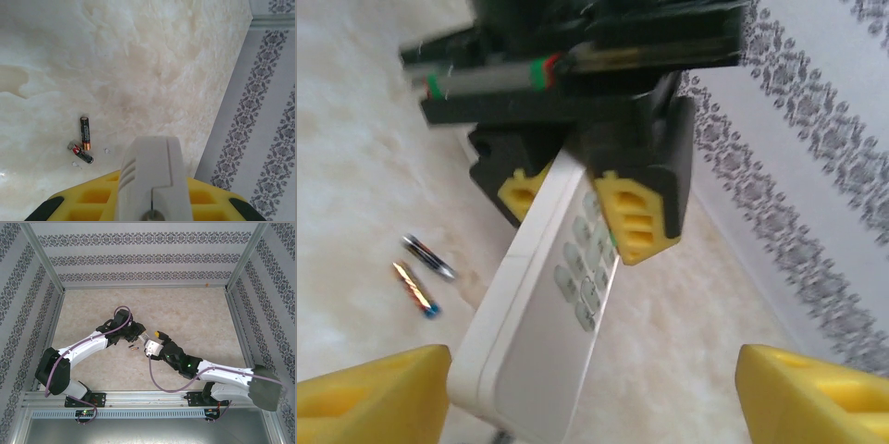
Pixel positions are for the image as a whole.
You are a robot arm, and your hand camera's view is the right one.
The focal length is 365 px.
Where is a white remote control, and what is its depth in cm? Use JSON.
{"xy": [547, 305], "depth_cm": 9.4}
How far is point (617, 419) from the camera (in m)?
0.294
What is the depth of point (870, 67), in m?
0.471
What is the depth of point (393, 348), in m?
0.222
